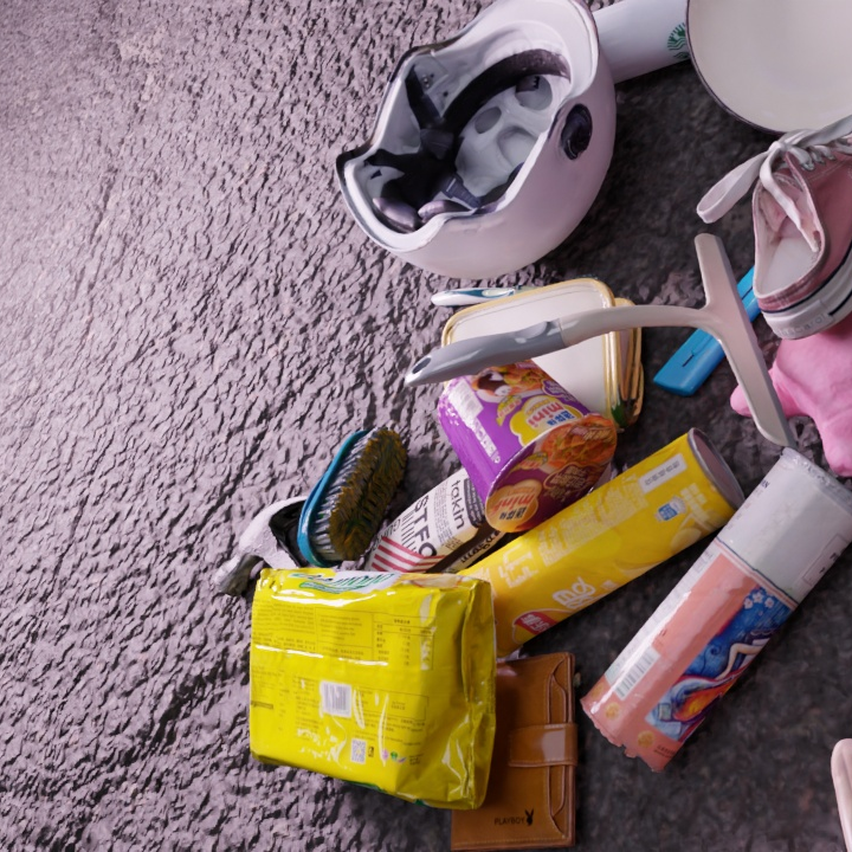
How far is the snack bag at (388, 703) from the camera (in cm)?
78.9
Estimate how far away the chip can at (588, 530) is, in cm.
77.2
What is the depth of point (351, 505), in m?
0.901
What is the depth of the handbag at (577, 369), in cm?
86.7
